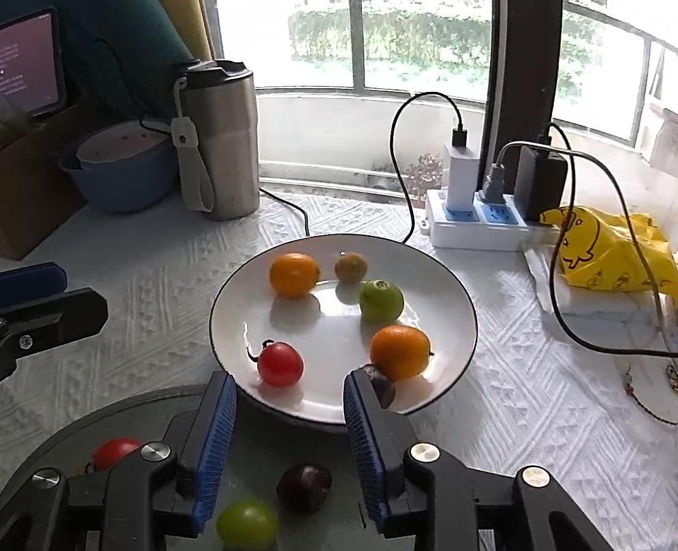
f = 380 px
Question: For this image, is the white plate at (454, 298) less than 0.4 meters away from the camera?
Answer: Yes.

Question: How far is it from the steel tumbler at (221, 139) over to the blue bowl at (123, 176), in m?
Answer: Roughly 0.125 meters.

Question: Find the distance between the power strip at (478, 225) and the camera. I need it in m.
Answer: Roughly 0.336 meters.

Question: How far off is the green fruit at (247, 523) from whoever took this picture, in m?
Answer: Roughly 0.142 meters.

Question: How far from the camera would you say point (264, 456) is, in m?
Answer: Roughly 0.194 meters.

Question: Which is closer to where the photo was taken from, the steel tumbler at (221, 139) or the red tomato at (280, 364)?
Answer: The red tomato.

Question: Camera-to-blue bowl at (123, 176) range, in m?
Answer: Roughly 0.350 meters.

Question: What's the depth to the kiwi at (351, 268), in m?
Answer: Roughly 0.295 meters.

